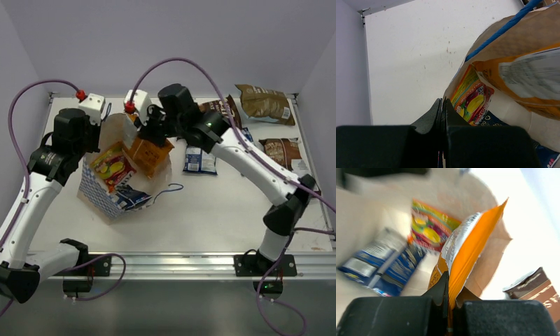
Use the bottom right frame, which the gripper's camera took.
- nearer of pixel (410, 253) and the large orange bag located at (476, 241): large orange bag located at (476, 241)
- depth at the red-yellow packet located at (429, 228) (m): 0.351
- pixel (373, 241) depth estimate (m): 0.352
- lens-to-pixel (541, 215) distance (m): 0.532
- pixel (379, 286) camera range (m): 0.288
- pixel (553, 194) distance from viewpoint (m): 0.485
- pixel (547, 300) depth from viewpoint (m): 0.397
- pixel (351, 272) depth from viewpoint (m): 0.283
